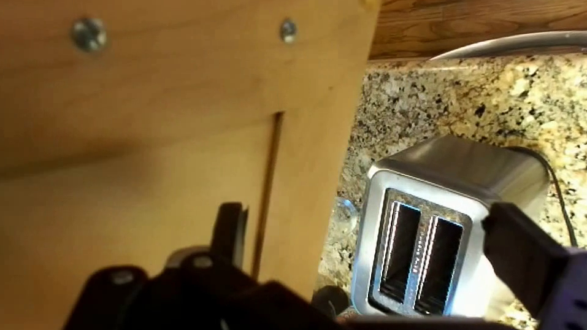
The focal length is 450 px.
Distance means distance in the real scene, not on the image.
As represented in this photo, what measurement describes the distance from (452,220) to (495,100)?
0.226 metres

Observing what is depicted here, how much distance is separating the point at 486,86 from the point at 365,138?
0.228 meters

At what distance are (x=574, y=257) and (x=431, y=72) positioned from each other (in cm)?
64.4

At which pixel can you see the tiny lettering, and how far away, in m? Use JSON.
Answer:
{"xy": [418, 253], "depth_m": 0.601}

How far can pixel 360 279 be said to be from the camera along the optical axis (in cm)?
66.3

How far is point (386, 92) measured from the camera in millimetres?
783

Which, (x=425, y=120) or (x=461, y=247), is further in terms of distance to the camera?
(x=425, y=120)

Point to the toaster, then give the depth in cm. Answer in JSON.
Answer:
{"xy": [435, 198], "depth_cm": 55.2}

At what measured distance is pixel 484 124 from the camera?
0.689 meters

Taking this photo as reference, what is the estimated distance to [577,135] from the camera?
613 millimetres

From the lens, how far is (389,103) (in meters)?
0.783

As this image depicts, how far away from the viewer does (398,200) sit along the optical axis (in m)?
0.597

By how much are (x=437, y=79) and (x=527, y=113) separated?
14.0cm

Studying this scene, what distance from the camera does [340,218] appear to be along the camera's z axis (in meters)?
0.919

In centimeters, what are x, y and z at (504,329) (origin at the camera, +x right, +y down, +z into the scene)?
(4.4, 3.5, 9.5)

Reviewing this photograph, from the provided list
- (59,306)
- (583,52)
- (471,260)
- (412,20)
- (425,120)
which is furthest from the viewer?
(412,20)

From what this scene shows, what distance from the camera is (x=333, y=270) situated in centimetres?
97.0

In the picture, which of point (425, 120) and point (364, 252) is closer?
point (364, 252)

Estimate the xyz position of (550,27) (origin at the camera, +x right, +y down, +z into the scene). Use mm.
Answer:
(859, -460, 1549)
